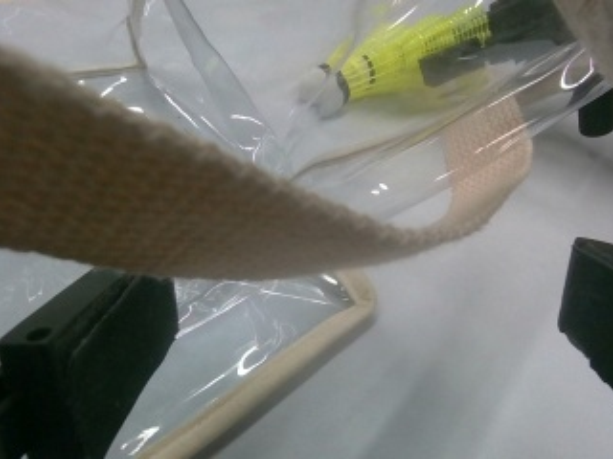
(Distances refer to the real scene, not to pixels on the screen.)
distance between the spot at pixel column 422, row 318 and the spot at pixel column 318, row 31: 30.0 cm
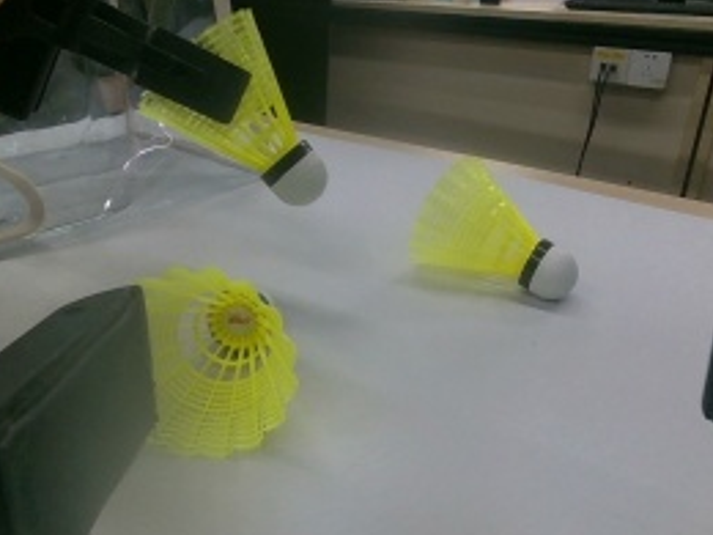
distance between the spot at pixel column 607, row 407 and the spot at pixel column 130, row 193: 34.6 cm
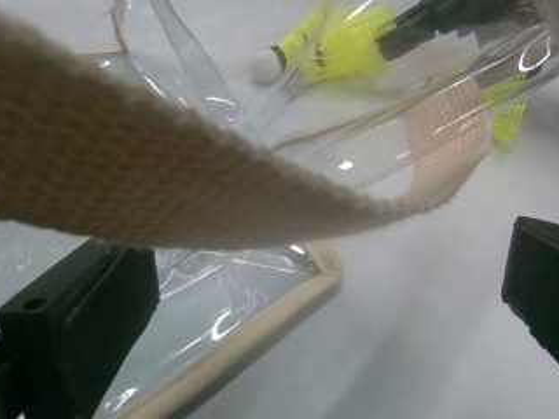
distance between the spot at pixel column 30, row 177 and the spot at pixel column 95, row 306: 3.7 cm
